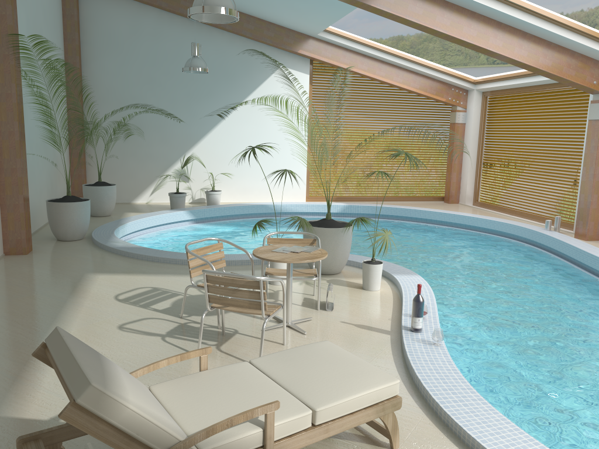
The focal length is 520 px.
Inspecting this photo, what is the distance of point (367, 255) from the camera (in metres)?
9.08

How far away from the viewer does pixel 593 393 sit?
170 inches

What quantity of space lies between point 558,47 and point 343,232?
5.52 meters

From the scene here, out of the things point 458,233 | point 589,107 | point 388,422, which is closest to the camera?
point 388,422

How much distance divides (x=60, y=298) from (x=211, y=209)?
20.9 ft

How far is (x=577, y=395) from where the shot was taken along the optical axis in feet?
14.1

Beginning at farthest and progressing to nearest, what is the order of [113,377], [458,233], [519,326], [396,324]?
[458,233]
[519,326]
[396,324]
[113,377]

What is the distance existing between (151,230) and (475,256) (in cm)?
633

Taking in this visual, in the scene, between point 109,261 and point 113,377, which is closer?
point 113,377

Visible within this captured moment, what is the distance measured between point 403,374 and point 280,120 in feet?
32.8

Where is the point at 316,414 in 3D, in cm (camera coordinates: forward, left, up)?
(265, -9, -97)

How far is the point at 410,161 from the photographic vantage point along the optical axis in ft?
18.5

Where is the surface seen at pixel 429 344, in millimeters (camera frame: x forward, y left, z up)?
(4408, -1101, -1017)

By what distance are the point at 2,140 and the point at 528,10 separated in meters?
7.92

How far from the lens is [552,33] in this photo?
830 cm

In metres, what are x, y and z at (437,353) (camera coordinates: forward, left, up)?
(4.22, -1.13, -1.05)

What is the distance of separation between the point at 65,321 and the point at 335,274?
3296 millimetres

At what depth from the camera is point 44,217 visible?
9.61 metres

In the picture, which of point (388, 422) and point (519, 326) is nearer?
point (388, 422)

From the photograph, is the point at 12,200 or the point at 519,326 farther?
the point at 12,200

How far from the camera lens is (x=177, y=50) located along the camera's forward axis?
12.3 metres

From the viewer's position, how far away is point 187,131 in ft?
41.7

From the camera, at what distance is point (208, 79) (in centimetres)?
1261
